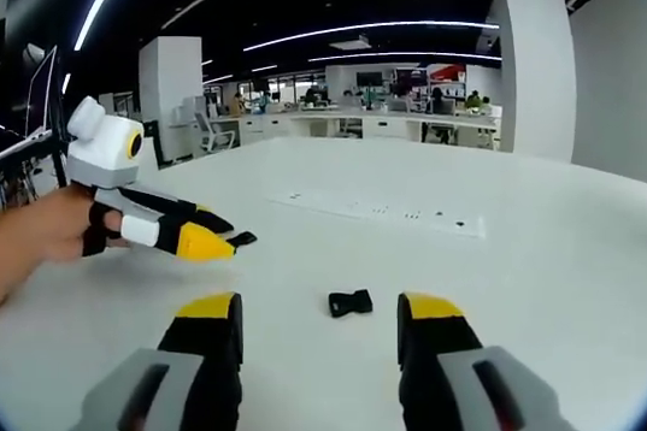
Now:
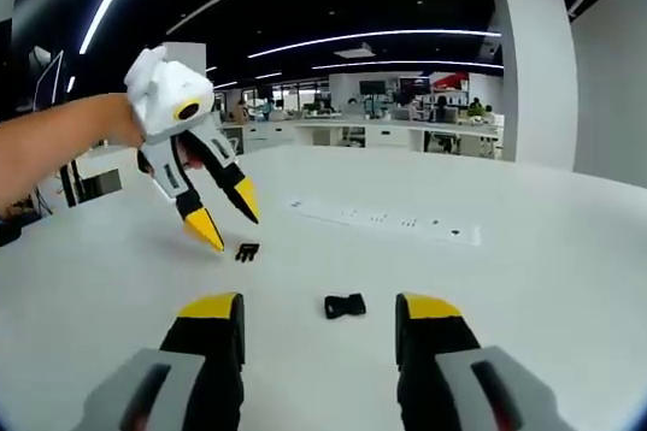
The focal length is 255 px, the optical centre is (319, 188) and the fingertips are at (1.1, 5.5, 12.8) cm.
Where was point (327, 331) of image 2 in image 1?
[330, 329]
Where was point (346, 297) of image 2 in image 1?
[351, 294]
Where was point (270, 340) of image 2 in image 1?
[271, 339]
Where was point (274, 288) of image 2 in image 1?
[274, 283]
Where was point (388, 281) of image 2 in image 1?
[393, 274]
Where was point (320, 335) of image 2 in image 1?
[322, 332]
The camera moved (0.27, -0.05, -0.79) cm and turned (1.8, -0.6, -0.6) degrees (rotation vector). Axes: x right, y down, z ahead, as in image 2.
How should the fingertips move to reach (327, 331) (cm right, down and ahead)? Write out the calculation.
Match in image 1: (330, 329)
Lens distortion: too large to triangulate
Depth ≈ 15.5 cm
Right of the camera ≈ 0.5 cm
Down from the camera ≈ 9.8 cm
Offset = (right, down, depth) - fingertips = (0.5, 9.8, 15.5) - (1.1, 5.5, 12.8) = (-0.6, 4.3, 2.7) cm
If I closed now, would that point be between the fingertips? no
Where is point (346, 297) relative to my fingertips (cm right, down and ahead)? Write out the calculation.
Match in image 1: (351, 294)
Lens distortion: small
Without the rotation = (351, 294) rotated by (-1.8, 0.6, 0.6) degrees = (353, 304)
Disparity in x = 353 - 346 = 7 px, too small to triangulate
Depth ≈ 18.0 cm
Right of the camera ≈ 2.1 cm
Down from the camera ≈ 8.3 cm
Offset = (right, down, depth) - fingertips = (2.1, 8.3, 18.0) - (1.1, 5.5, 12.8) = (1.0, 2.8, 5.2) cm
If I closed now, would that point be between the fingertips? no
